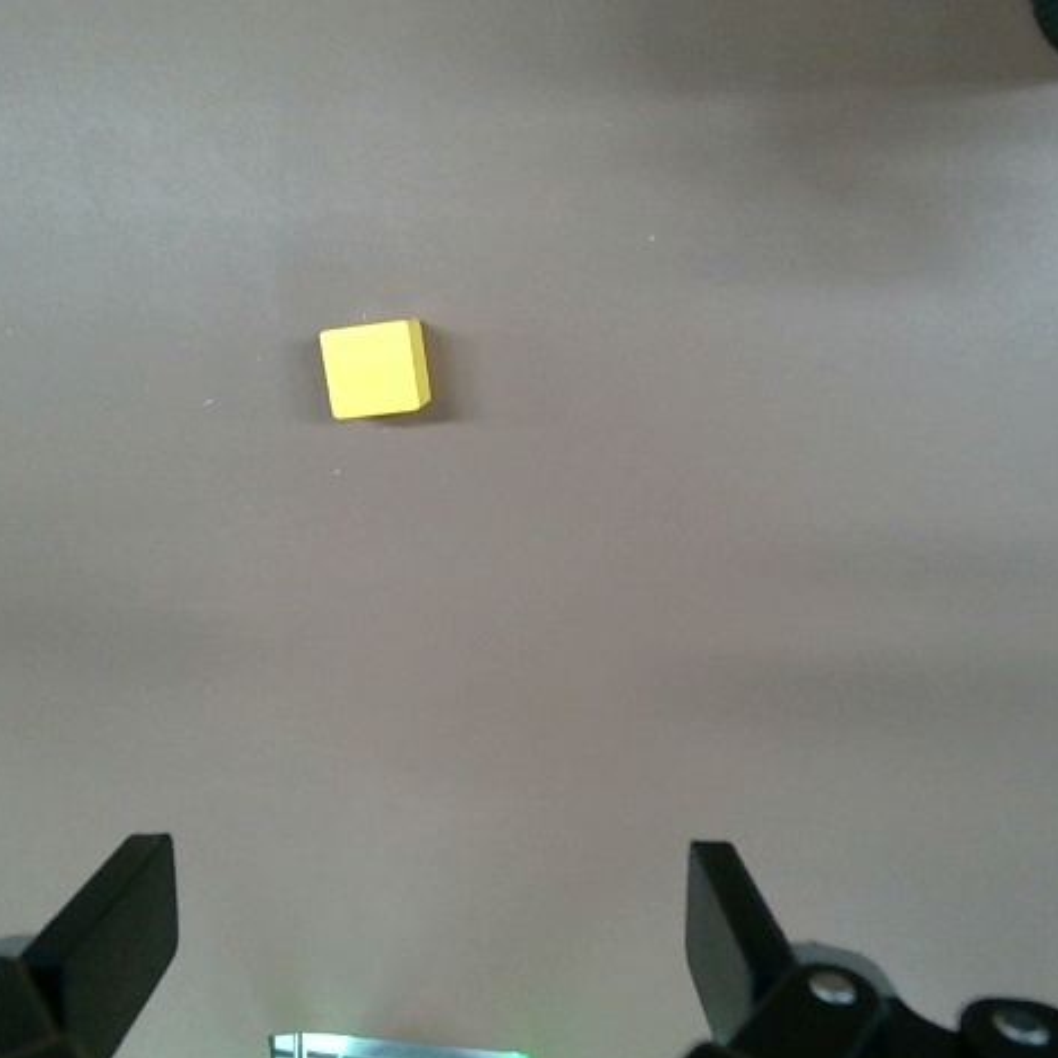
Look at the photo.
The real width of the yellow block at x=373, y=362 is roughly 5.6 cm.
